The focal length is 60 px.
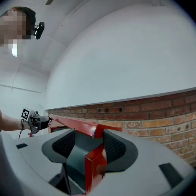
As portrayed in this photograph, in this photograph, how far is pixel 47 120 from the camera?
232mm

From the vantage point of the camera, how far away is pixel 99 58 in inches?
18.45

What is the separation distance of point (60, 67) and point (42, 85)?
1.53 m

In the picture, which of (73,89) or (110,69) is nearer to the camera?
(110,69)

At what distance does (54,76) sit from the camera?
4.377 feet

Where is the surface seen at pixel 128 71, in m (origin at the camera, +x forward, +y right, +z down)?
(0.325, 0.192, -0.162)

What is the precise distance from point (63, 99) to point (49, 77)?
2120mm

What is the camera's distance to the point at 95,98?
43.2 cm

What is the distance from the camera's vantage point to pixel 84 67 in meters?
0.57

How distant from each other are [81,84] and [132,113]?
50.0 centimetres

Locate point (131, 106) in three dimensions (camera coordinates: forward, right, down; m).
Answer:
(0.407, 0.253, 0.060)

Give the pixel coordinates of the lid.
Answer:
[76,124]

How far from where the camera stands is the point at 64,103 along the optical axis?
70.0 centimetres

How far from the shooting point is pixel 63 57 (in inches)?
45.75

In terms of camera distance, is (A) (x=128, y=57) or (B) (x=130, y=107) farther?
(B) (x=130, y=107)

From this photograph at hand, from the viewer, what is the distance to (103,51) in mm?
455

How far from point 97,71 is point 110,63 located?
126mm

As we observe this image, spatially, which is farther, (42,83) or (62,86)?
(42,83)
